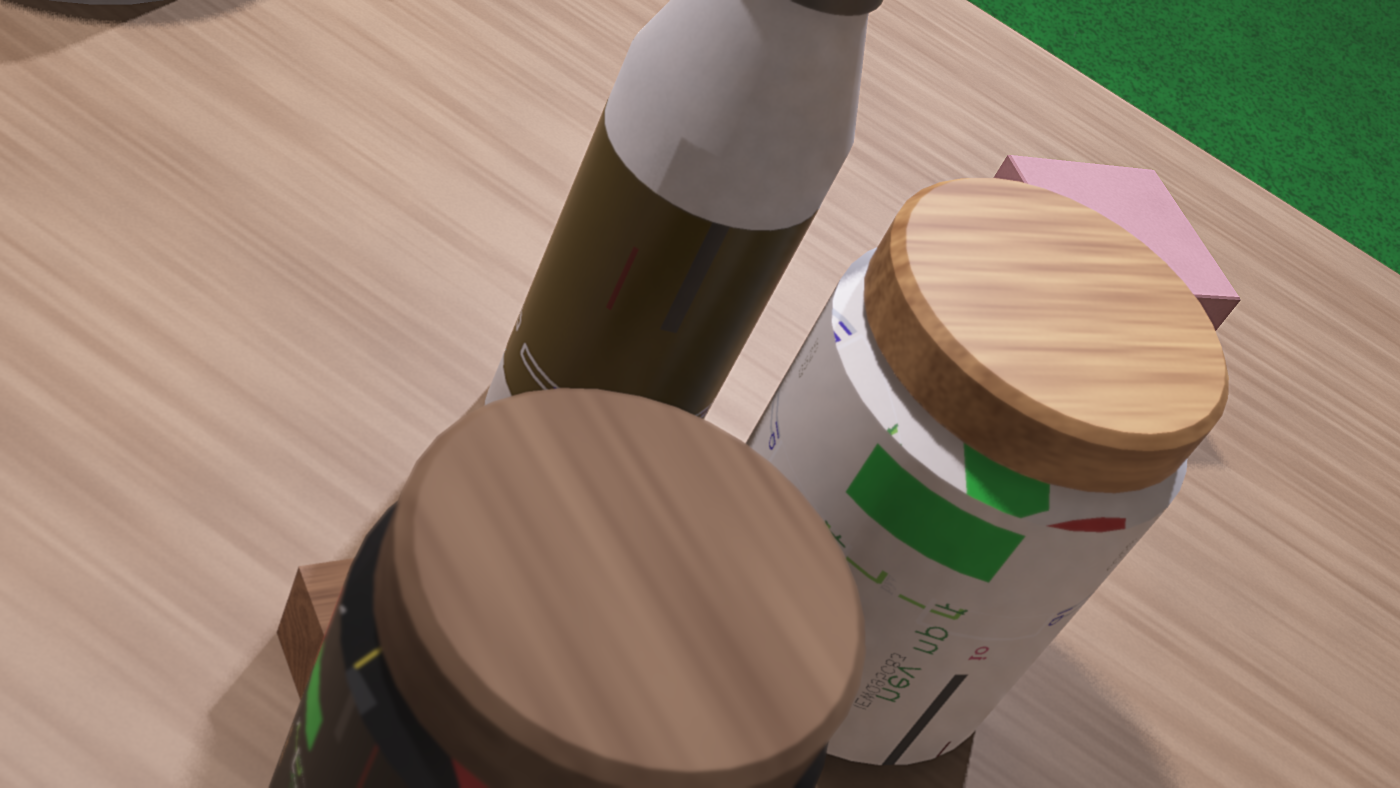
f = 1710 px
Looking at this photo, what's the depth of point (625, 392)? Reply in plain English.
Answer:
I'd estimate 13.3 inches.
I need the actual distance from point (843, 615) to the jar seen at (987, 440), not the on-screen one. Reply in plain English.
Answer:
Best guess: 2.4 inches.
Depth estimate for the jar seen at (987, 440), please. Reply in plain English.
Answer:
11.0 inches or so.
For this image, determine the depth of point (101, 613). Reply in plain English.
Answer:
About 12.0 inches.
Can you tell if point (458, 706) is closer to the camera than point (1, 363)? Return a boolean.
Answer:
True
